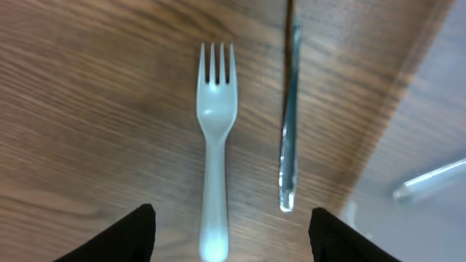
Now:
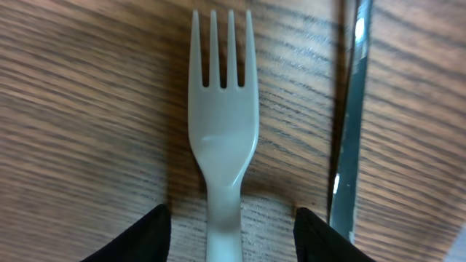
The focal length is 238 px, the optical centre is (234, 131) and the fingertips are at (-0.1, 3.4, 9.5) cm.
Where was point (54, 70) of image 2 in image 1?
[120, 69]
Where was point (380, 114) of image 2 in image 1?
[310, 103]
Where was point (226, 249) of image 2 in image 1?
[216, 180]
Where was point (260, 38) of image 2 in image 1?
[239, 56]
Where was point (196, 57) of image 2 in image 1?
[202, 66]
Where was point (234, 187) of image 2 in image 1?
[221, 143]
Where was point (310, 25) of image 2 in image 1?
[269, 50]
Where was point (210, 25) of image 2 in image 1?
[211, 49]
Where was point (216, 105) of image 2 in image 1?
[212, 93]
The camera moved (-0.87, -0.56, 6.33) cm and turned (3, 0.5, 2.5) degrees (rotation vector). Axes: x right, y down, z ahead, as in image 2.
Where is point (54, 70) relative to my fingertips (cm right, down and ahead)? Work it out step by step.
In image 1: (120, 69)
Lens distortion: small
Without the rotation = (120, 69) rotated by (-3, -0.5, -2.5) degrees = (116, 87)
Shift in x = 116 - 54 = 62 px
Pixels from centre = 116 - 234 = -118 px
Depth = (focal length · move right - pixels from centre · move ahead) / shift = (238 · (-0.87) - (-118) · 6.33) / 62 = (-207.06 - (-746.94)) / 62 = 539.88 / 62 = 8.7 cm
Right of the camera = (x - centre x) · depth / focal length = (54 - 234) · 8.7 / 238 = -6.6 cm
Down from the camera = (y - centre y) · depth / focal length = (70 - 131) · 8.7 / 238 = -2.2 cm
From the fingertips = (right, down, depth) - fingertips = (-6.6, -2.2, 8.7) - (-0.1, 3.4, 9.5) = (-6.5, -5.6, -0.8) cm
Would the fingertips close on that exact spot? no
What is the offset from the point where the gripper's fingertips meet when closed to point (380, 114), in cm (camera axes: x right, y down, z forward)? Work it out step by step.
In image 1: (310, 103)
Lens distortion: small
Without the rotation = (310, 103) rotated by (-3, -0.5, -2.5) degrees = (306, 112)
Shift in x = 306 - 380 = -74 px
Pixels from centre = 306 - 234 = 72 px
Depth = (focal length · move right - pixels from centre · move ahead) / shift = (238 · (-0.87) - 72 · 6.33) / (-74) = (-207.06 - 455.76) / (-74) = -662.82 / (-74) = 9.0 cm
Right of the camera = (x - centre x) · depth / focal length = (380 - 234) · 9.0 / 238 = 5.5 cm
Down from the camera = (y - centre y) · depth / focal length = (114 - 131) · 9.0 / 238 = -0.6 cm
From the fingertips = (right, down, depth) - fingertips = (5.5, -0.6, 9.0) - (-0.1, 3.4, 9.5) = (5.6, -4.0, -0.5) cm
Would the fingertips close on that exact spot? no
